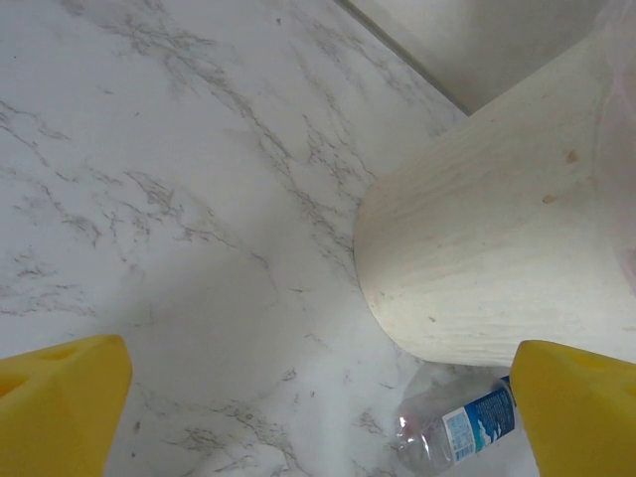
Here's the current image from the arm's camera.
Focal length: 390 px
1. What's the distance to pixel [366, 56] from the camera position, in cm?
48.0 centimeters
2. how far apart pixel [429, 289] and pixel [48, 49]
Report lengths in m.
0.338 meters
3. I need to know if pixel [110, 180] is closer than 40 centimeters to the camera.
yes
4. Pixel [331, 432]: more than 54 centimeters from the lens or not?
no
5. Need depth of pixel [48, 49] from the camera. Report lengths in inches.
11.1 inches
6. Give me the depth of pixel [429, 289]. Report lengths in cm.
30.6 centimeters
